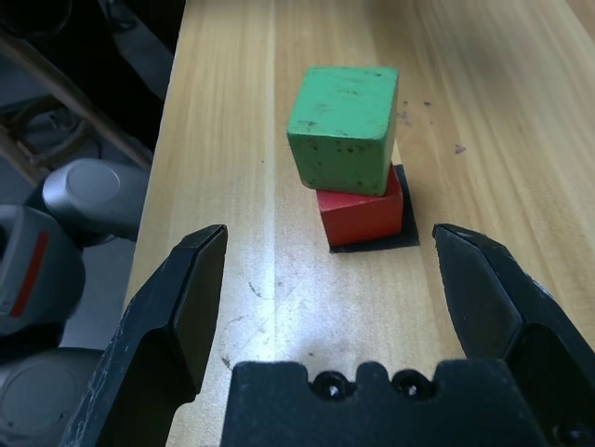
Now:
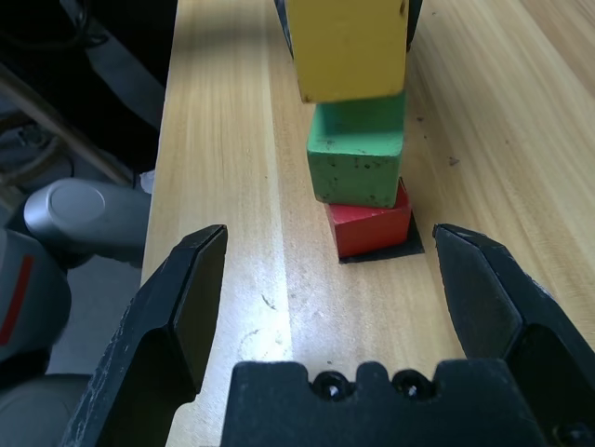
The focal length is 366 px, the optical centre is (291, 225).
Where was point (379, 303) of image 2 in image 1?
[368, 295]
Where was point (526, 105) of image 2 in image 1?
[546, 89]
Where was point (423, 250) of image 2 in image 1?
[418, 243]
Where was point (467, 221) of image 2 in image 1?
[468, 212]
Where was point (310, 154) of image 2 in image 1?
[290, 136]
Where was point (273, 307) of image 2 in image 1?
[259, 295]
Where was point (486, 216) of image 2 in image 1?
[490, 208]
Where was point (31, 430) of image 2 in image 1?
[39, 400]
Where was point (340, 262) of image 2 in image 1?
[331, 251]
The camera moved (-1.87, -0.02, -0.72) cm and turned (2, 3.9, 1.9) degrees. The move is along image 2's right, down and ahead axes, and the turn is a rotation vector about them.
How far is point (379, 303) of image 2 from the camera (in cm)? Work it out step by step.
Same point in image 1: (368, 295)
Lens distortion: small
Corrected for the turn = (368, 295) rotated by (-2, -3.9, -1.9) degrees = (345, 305)
Shift in x = 345 - 379 = -34 px
Pixels from centre = 345 - 291 = 54 px
Depth = (focal length · move right - pixels from centre · move ahead) / shift = (366 · (-1.87) - 54 · (-0.72)) / (-34) = (-684.42 - (-38.88)) / (-34) = -645.54 / (-34) = 19.0 cm
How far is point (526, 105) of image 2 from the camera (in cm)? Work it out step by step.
Same point in image 1: (546, 89)
Lens distortion: small
Corrected for the turn = (546, 89) rotated by (-2, -3.9, -1.9) degrees = (504, 101)
Shift in x = 504 - 526 = -22 px
Pixels from centre = 504 - 291 = 213 px
Depth = (focal length · move right - pixels from centre · move ahead) / shift = (366 · (-1.87) - 213 · (-0.72)) / (-22) = (-684.42 - (-153.36)) / (-22) = -531.06 / (-22) = 24.1 cm
